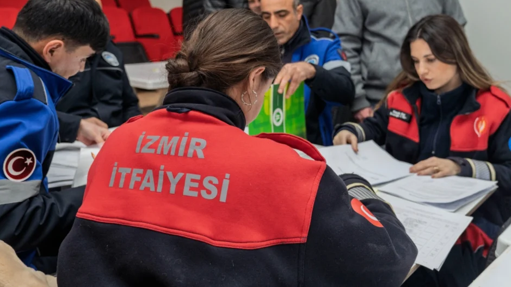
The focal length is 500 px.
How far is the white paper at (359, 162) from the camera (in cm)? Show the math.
Edge pixels: (318, 147), (406, 176)
Actual size ≈ 30.9 cm
Size in pixels = sqrt((406 - 318)^2 + (176 - 147)^2) = 93 px
Depth = focal length * actual size / size in pixels = 500 * 30.9 / 93 = 166.1 cm
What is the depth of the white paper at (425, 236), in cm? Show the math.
Edge pixels: (377, 194), (472, 219)
Actual size ≈ 23.6 cm
Size in pixels = sqrt((472 - 377)^2 + (219 - 194)^2) = 98 px
Depth = focal length * actual size / size in pixels = 500 * 23.6 / 98 = 120.4 cm
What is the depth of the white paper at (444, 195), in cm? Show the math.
Edge pixels: (378, 189), (497, 185)
Actual size ≈ 34.2 cm
Size in pixels = sqrt((497 - 378)^2 + (189 - 185)^2) = 119 px
Depth = focal length * actual size / size in pixels = 500 * 34.2 / 119 = 143.7 cm
